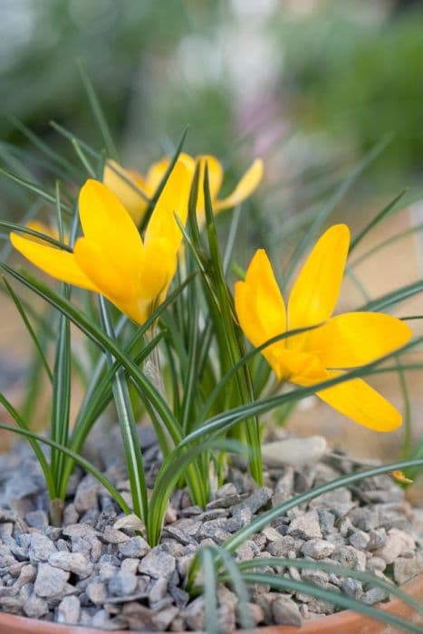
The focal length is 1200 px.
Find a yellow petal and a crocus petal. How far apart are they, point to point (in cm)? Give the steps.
Yellow petal: pixel (261, 306), depth ~ 32.5 cm
Crocus petal: pixel (319, 280), depth ~ 33.4 cm
Offset across the image ~ 1.8 cm
Depth offset = 33.4 - 32.5 = 0.9 cm
Total distance = sqrt(offset across the image**2 + depth offset**2) = sqrt(1.8**2 + 0.9**2) = 2.0 cm
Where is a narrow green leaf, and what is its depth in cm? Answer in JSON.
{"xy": [126, 426], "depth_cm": 34.4}
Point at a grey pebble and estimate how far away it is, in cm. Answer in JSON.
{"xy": [72, 562], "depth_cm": 32.6}
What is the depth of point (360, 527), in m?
0.363
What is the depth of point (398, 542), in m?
0.355
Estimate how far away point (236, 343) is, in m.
0.345
